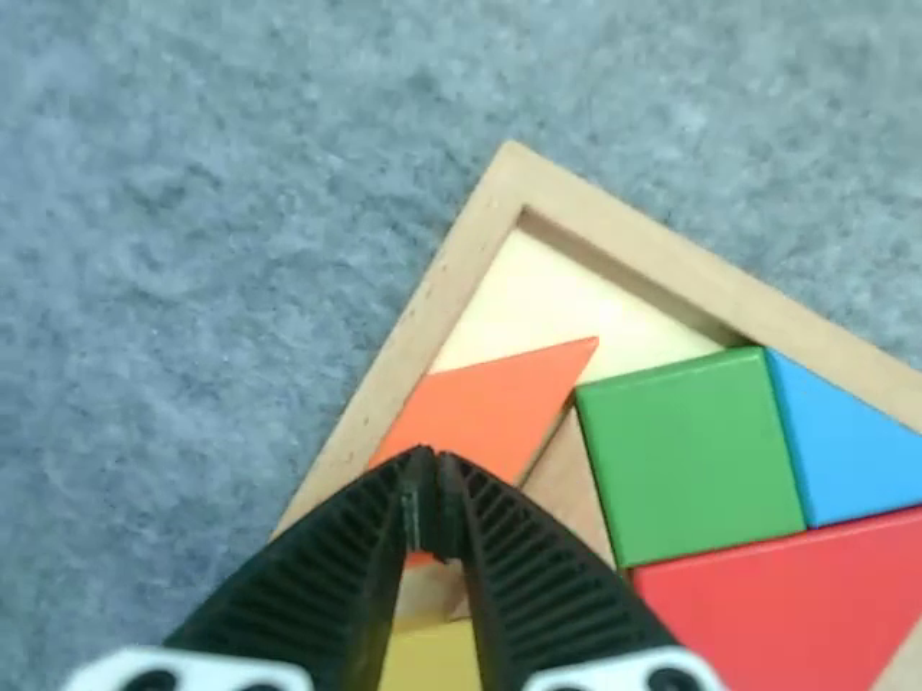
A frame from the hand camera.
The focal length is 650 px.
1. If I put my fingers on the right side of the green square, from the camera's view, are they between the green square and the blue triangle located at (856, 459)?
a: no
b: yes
b: yes
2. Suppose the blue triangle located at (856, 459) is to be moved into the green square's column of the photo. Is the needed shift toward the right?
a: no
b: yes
a: no
